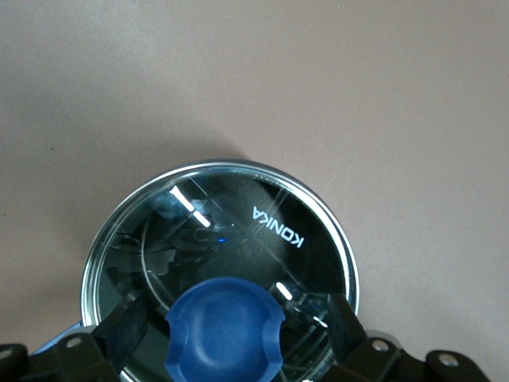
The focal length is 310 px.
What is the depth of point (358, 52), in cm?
26.7
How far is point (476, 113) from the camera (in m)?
0.283
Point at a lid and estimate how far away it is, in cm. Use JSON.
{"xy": [211, 219], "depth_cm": 22.0}
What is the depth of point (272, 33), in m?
0.259
